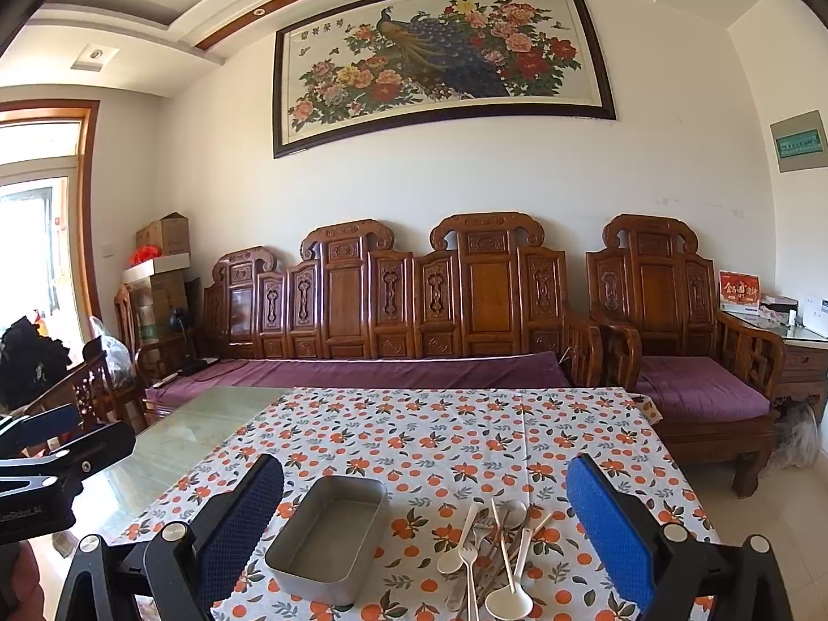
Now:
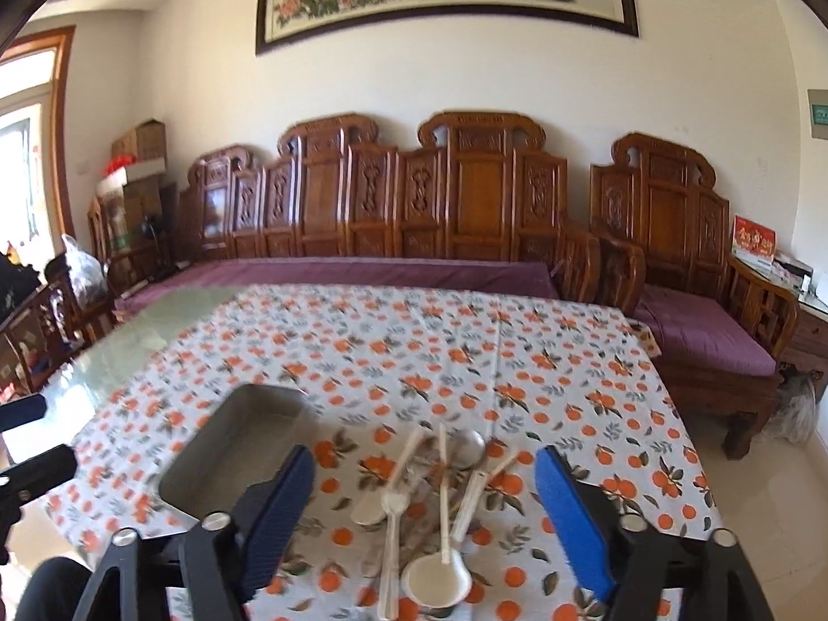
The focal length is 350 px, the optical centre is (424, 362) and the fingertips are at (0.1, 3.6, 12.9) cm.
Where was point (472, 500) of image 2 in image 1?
[524, 549]
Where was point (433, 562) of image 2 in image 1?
[504, 592]
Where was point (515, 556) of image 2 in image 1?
[561, 583]
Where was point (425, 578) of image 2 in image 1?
[500, 603]
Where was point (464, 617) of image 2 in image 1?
out of view
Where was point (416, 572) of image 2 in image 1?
[492, 600]
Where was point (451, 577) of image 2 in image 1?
[519, 600]
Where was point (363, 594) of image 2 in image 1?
out of view
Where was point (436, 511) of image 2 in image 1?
[499, 559]
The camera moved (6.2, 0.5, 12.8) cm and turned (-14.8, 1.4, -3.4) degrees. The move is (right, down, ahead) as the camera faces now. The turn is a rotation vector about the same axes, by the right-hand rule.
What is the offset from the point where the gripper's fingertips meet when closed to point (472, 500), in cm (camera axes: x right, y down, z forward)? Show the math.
In image 1: (524, 549)
Lens distortion: too large to triangulate
Depth by eye ≈ 32.8 cm
Right of the camera ≈ 4.8 cm
Down from the camera ≈ 13.8 cm
From the fingertips = (right, down, depth) − fingertips = (4.8, 13.8, 32.8) − (0.1, 3.6, 12.9) = (4.7, 10.2, 19.9) cm
Is that point where the fingertips would close? no
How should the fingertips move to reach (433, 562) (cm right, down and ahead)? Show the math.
In image 1: (504, 592)
Lens distortion: too large to triangulate
Depth by eye ≈ 27.4 cm
Right of the camera ≈ 0.8 cm
Down from the camera ≈ 17.8 cm
From the fingertips = (right, down, depth) − fingertips = (0.8, 17.8, 27.4) − (0.1, 3.6, 12.9) = (0.7, 14.2, 14.5) cm
Is that point where the fingertips would close? no
